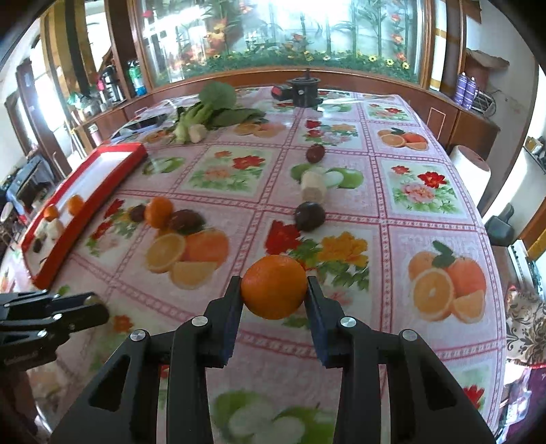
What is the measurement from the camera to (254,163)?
26.1cm

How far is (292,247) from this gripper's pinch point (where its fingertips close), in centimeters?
5.5

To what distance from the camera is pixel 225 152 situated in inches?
11.25

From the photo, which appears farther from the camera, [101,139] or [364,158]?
[101,139]

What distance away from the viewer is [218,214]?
0.681 ft

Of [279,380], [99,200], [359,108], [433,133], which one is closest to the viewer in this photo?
[279,380]

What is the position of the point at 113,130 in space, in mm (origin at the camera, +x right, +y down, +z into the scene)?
(-1237, -765, 1170)

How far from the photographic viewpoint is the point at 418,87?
769 millimetres

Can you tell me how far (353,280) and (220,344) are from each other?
0.12 m

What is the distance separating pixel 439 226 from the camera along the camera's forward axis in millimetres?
160

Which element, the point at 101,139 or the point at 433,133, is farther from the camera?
the point at 101,139

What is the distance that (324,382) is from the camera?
0.11 m

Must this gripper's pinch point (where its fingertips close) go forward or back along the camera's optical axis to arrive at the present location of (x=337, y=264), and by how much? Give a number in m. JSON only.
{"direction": "forward", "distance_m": 0.033}

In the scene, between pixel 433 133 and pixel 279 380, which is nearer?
pixel 279 380

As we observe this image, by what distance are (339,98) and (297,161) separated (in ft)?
1.00

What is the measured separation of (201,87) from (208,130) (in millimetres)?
1058

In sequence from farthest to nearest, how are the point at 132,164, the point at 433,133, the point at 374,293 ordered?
1. the point at 433,133
2. the point at 132,164
3. the point at 374,293

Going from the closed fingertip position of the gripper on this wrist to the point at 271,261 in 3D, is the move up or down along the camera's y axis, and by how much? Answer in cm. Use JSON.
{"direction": "up", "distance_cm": 1.9}

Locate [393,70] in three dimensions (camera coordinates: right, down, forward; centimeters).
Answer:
(70.2, -90.4, 79.7)

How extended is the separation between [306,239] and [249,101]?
0.41 meters

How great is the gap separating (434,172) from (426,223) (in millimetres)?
100

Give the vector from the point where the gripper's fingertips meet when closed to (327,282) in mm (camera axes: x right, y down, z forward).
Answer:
(42, 5, 24)

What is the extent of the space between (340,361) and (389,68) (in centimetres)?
137.4

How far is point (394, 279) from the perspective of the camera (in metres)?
0.14

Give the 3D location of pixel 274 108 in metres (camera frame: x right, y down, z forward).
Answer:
(0.006, -0.253, 0.394)

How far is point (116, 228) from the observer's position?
8.28 inches

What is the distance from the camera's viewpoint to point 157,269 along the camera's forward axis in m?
0.17
